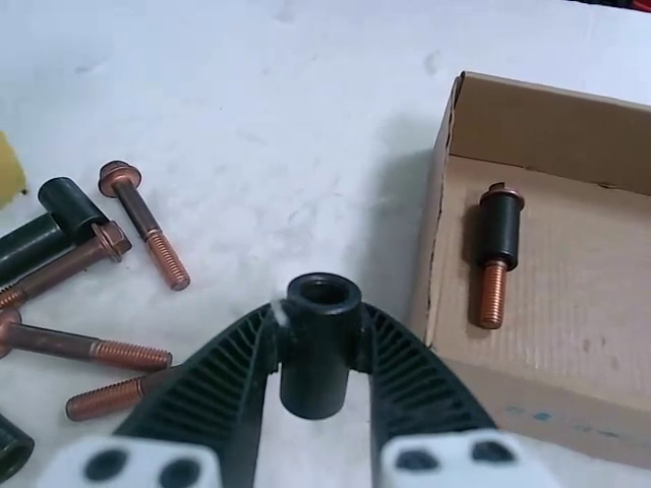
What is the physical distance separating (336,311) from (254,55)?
24.7 cm

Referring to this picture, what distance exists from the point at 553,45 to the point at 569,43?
1.3 cm

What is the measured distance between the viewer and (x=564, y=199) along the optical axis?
24.3 centimetres

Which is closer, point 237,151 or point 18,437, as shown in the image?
point 18,437

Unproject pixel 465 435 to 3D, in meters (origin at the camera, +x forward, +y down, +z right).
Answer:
(0.080, 0.033, 0.023)

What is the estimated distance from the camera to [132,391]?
170 mm

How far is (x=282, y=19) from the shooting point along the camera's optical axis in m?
0.33

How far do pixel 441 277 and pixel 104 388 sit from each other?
14.8 cm

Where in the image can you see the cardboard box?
(447, 192)

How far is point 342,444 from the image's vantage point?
173 millimetres

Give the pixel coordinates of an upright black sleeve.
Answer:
[321, 304]

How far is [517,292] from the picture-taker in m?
0.21

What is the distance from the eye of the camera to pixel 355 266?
8.54 inches

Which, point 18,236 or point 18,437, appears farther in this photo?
point 18,236

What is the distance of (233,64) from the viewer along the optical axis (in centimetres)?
30.0

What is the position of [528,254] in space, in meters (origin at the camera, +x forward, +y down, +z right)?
(0.224, 0.005, 0.094)

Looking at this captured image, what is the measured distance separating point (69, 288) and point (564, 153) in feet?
0.80

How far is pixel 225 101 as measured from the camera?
27.9cm

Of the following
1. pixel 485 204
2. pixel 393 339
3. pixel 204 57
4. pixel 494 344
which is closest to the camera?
pixel 393 339
